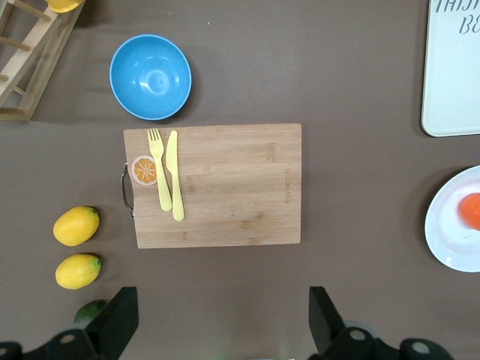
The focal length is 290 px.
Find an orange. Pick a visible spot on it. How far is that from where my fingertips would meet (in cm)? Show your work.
Where the fingertips would meet: at (224, 293), depth ≈ 16.4 cm
Orange: at (144, 170), depth ≈ 54.5 cm
Ahead = object depth - fingertip depth = 54.5 - 16.4 = 38.1 cm
Right of the fingertips ≈ -17.4 cm
Down from the fingertips ≈ -8.6 cm
Distance = √(ahead² + right² + down²) = √(38.1² + (-17.4)² + (-8.6)²) = 42.8 cm
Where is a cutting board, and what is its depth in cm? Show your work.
Position in the image: (241, 170)
Opposite edges: (132, 188), (301, 183)
Apparent size = √((301 - 132)² + (188 - 183)²) = 169 px
Actual size ≈ 32.3 cm
Depth = focal length × actual size / apparent size = 290 × 32.3 / 169 = 55.4 cm
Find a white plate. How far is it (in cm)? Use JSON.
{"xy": [454, 243], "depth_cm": 59.7}
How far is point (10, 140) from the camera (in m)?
0.546
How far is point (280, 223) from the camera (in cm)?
57.4
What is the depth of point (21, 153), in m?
0.551
